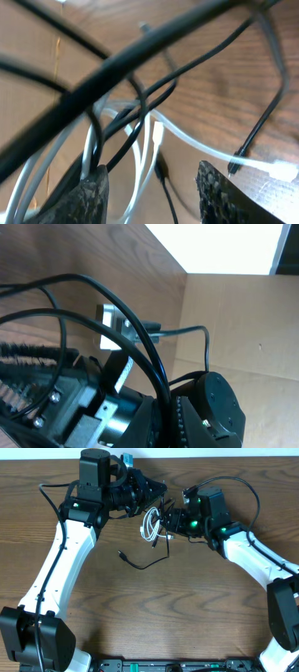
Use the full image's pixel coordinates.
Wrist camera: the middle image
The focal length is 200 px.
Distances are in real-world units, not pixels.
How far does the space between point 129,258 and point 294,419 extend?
2.734ft

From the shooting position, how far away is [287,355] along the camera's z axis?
747 millimetres

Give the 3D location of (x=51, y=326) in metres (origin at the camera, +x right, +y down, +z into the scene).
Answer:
(-0.171, -0.016, 0.371)

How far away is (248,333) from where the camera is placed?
816 millimetres

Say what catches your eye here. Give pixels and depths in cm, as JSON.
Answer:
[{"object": "cardboard wall", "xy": [278, 330], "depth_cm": 76.3}]

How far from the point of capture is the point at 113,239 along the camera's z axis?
1.556ft

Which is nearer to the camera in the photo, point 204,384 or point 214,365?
point 204,384

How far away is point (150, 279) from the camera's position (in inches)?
25.63

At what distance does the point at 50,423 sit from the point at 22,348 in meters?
0.081

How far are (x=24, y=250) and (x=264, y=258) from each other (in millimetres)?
707

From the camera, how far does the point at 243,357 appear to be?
0.823m

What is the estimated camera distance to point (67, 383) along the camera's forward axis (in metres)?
0.148

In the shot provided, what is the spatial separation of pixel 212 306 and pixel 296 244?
0.374m

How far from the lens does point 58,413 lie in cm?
14.7

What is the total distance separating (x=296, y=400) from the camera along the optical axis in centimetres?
72.9

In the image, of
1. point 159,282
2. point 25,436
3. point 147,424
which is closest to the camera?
point 147,424

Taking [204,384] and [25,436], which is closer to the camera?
[25,436]

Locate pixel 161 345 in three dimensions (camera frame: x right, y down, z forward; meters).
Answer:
(0.047, 0.038, 0.801)
